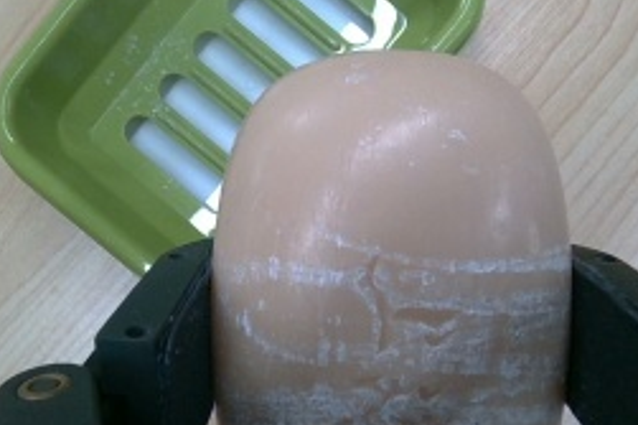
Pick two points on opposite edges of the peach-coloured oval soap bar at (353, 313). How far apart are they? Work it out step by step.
True span ≈ 5.4 cm
Opposite edges: (214, 313), (568, 313)
Span in the image = 568 - 214 = 354 px
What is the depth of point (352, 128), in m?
0.075
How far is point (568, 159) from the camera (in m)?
0.185
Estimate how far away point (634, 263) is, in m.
0.185
